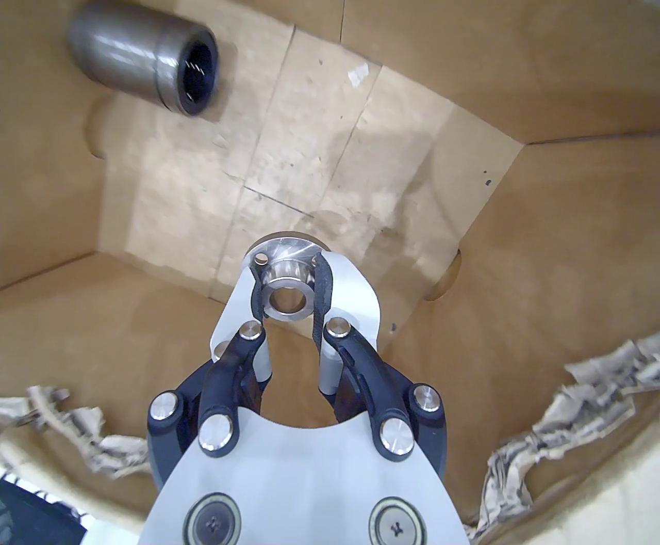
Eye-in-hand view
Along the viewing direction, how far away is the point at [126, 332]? approx. 0.173 meters
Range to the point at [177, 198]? approx. 0.205 meters
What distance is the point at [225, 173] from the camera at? approx. 0.196 meters
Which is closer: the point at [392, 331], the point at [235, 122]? the point at [235, 122]
